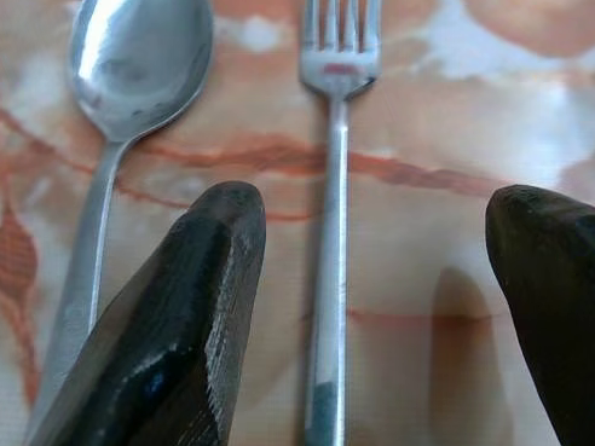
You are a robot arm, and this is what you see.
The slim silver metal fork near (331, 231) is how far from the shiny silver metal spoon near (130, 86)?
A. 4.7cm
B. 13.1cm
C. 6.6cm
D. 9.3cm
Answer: C. 6.6cm
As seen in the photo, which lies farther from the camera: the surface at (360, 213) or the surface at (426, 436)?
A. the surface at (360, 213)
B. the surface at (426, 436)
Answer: A. the surface at (360, 213)
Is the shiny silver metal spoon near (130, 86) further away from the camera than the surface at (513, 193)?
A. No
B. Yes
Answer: B. Yes
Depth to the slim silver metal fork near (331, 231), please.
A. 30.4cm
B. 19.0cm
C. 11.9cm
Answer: C. 11.9cm
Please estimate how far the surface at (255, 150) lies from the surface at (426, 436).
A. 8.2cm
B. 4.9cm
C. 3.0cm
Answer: A. 8.2cm
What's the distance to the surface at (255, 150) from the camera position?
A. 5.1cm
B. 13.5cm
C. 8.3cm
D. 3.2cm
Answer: B. 13.5cm
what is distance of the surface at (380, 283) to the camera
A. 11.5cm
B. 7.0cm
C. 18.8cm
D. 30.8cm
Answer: A. 11.5cm
